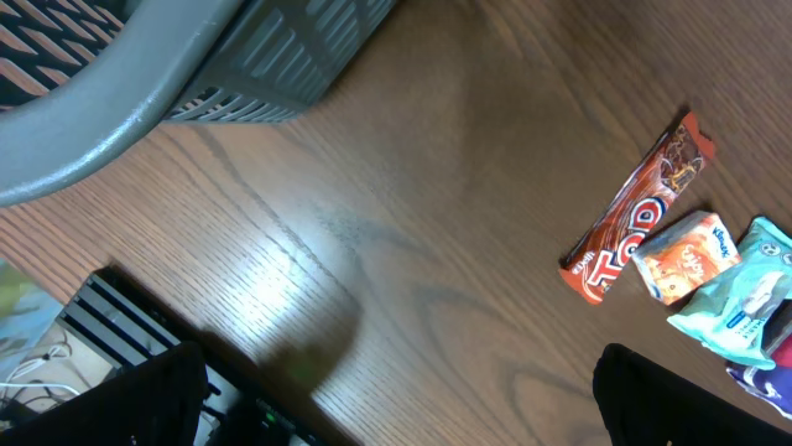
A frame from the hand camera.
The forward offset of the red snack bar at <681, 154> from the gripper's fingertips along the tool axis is 0.255 m.
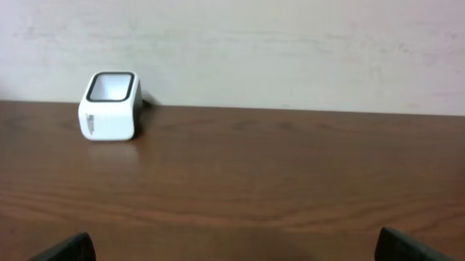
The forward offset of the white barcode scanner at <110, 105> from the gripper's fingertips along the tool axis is 0.370 m.
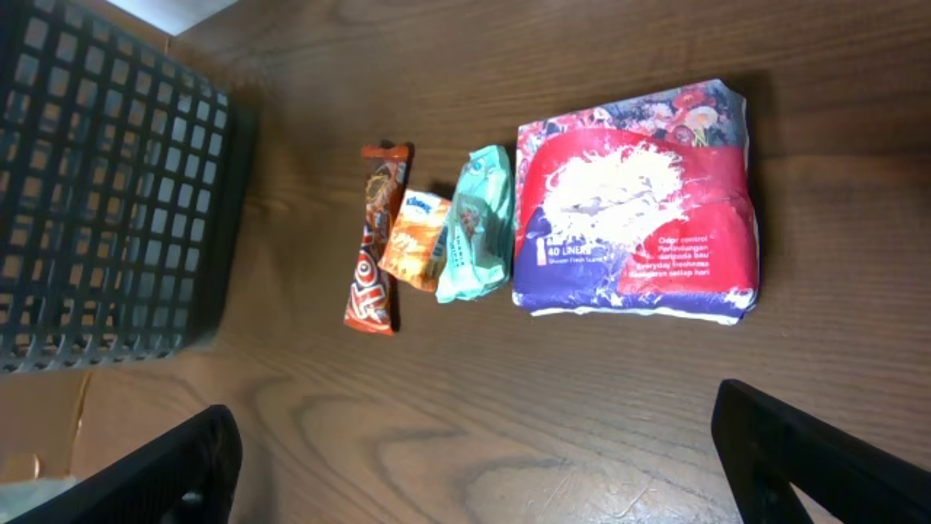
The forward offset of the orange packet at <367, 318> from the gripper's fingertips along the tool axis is 0.278 m.
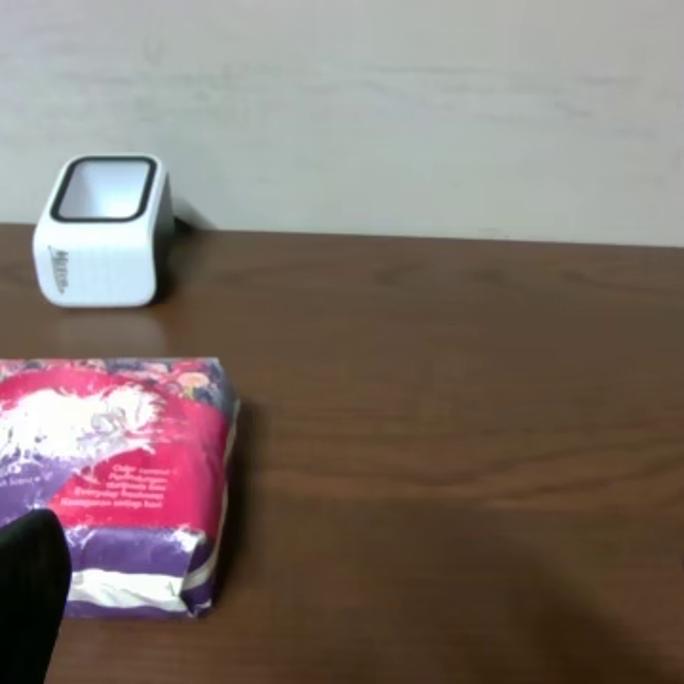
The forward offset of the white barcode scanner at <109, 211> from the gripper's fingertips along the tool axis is 0.395 m.
